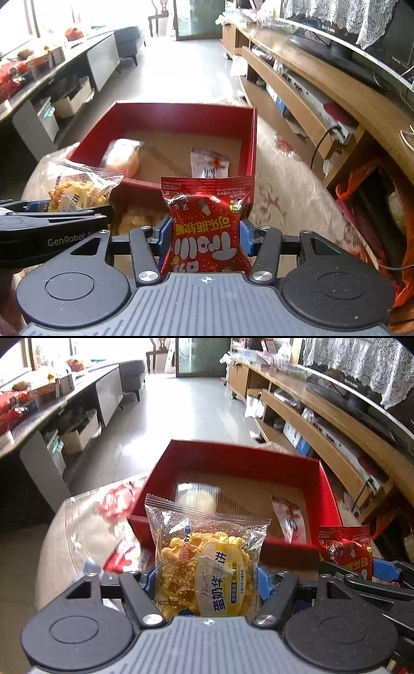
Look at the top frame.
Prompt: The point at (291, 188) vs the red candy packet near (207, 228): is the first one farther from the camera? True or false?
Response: true

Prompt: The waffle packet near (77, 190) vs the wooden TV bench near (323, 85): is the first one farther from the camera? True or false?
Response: false

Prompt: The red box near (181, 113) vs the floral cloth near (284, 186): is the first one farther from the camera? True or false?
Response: true

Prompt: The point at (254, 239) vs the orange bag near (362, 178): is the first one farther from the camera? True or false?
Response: false

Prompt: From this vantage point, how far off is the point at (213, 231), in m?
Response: 0.12 m

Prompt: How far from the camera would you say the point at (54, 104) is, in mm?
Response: 646 mm

